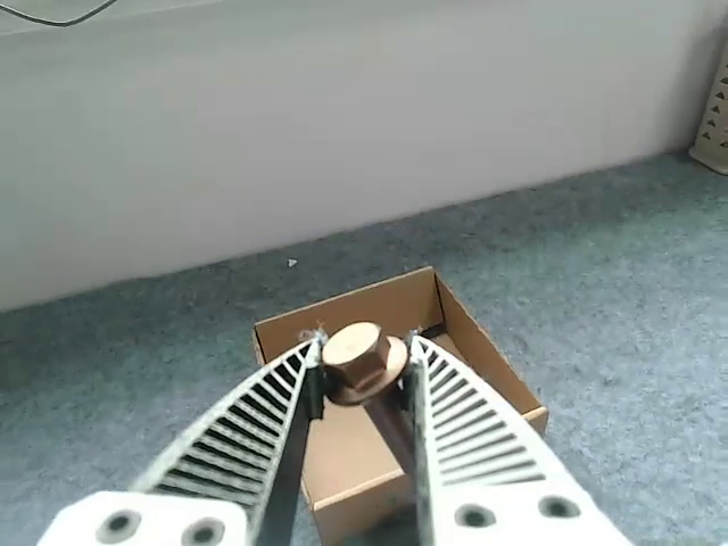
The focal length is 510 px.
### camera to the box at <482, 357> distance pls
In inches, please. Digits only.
14.7

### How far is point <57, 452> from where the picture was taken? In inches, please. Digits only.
14.7

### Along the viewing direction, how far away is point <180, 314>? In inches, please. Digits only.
18.7

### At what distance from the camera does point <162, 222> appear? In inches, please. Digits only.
19.2

